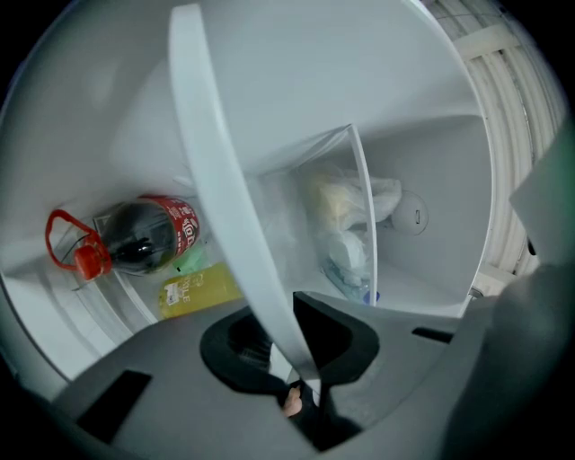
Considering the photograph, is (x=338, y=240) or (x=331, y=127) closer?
(x=331, y=127)

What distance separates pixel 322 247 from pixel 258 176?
33.4 cm

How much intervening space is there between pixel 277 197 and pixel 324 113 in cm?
32.5

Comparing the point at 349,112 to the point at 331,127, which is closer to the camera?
the point at 349,112

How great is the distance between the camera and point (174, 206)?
6.90 inches

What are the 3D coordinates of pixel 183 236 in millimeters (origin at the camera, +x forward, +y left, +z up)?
(176, 156, -12)

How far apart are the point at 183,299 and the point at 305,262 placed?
0.405 m

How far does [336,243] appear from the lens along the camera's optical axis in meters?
0.325

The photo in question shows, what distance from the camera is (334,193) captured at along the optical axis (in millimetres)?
288

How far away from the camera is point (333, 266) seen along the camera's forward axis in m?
0.413

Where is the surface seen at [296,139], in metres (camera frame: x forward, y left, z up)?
(0.169, -0.012, 0.124)

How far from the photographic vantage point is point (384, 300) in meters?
0.298

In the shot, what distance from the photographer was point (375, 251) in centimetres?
19.8

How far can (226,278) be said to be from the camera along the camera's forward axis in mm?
205

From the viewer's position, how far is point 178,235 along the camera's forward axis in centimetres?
16.2

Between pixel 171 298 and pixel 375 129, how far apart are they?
445 mm

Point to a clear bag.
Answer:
(346, 225)
